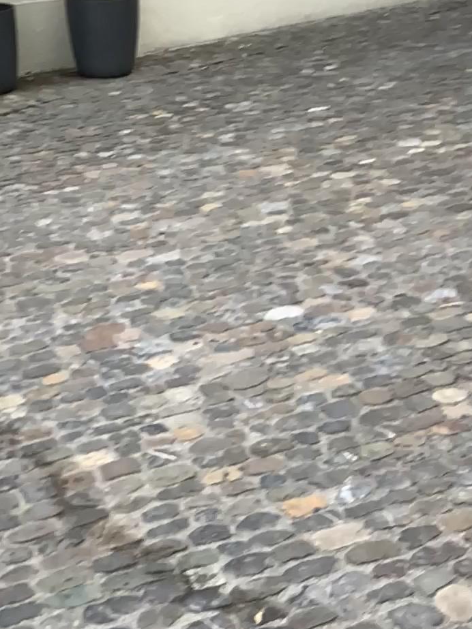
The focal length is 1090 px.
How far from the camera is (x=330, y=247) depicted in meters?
4.33

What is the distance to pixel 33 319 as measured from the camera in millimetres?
3859

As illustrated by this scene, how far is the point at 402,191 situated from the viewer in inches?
199

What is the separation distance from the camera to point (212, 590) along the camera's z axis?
231cm

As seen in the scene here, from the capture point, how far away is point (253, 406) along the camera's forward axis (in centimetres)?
310

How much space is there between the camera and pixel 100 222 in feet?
16.0

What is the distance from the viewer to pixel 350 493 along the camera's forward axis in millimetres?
2642

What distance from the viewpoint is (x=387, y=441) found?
286cm

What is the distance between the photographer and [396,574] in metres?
2.33

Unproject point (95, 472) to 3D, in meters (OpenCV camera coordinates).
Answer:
(-0.37, 0.41, 2.83)
